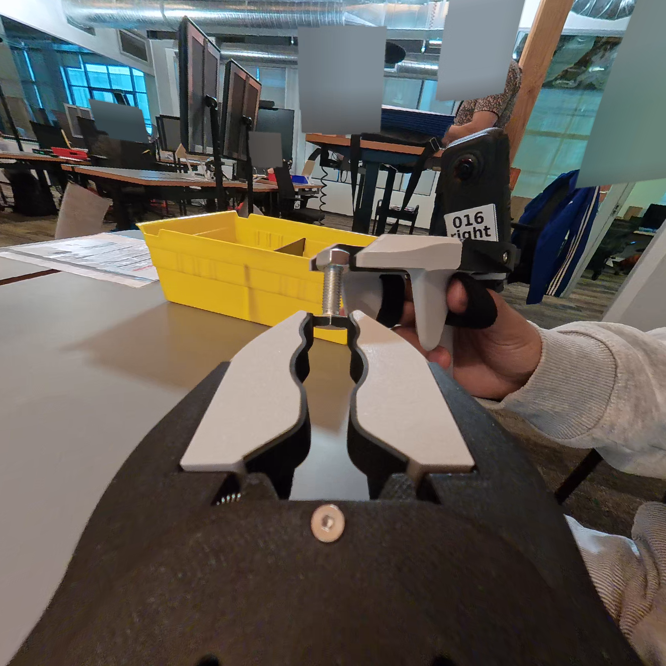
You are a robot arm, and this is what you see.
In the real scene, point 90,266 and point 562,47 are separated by 18.4 ft, point to point.
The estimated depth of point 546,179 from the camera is 15.7 ft.
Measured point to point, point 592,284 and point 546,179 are 7.1 ft apart.
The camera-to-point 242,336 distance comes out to 1.1 ft.
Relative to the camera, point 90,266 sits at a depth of 1.5 ft.
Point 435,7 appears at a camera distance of 11.1 ft.
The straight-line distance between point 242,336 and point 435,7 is 16.9 ft.
